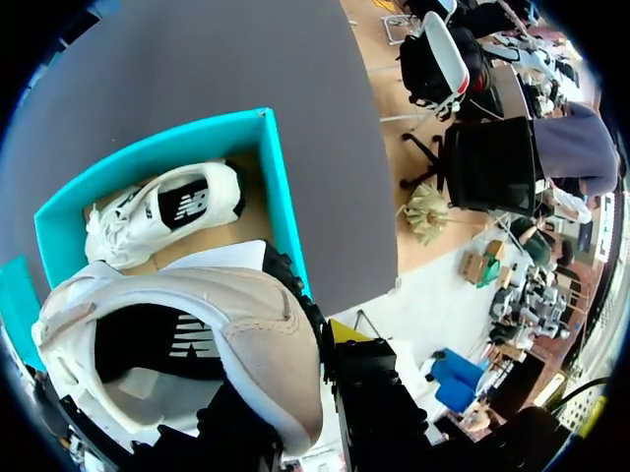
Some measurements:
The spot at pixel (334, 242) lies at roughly 366 mm from the camera.
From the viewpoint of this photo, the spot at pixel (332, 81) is 298 mm away.
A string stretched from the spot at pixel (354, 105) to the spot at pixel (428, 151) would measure 1129 mm.
